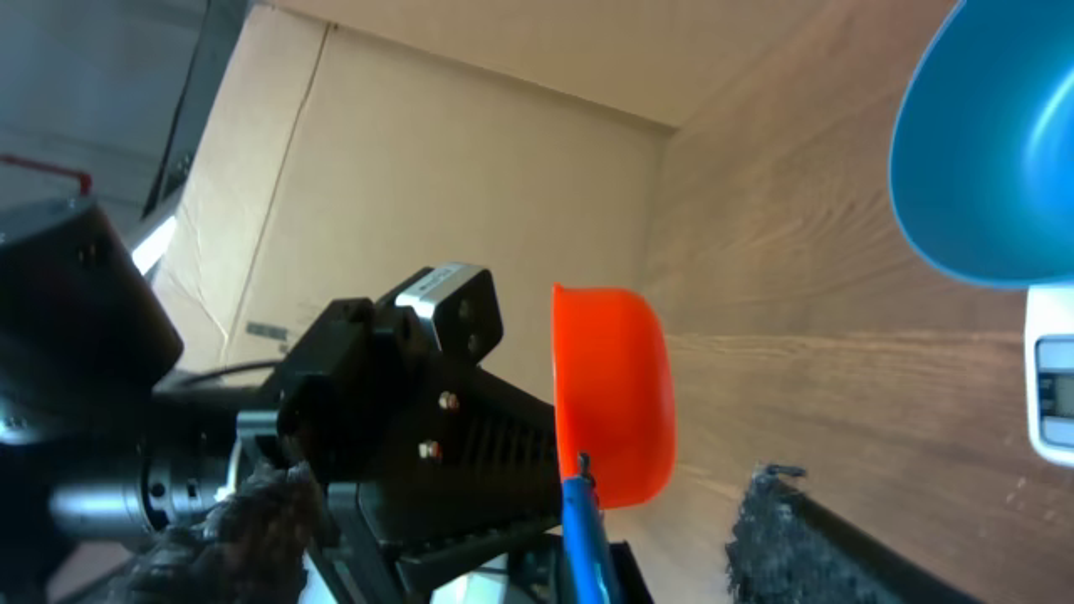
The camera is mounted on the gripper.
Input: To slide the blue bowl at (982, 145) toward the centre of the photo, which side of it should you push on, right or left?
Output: Right
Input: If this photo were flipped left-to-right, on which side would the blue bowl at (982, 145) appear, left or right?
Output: Left
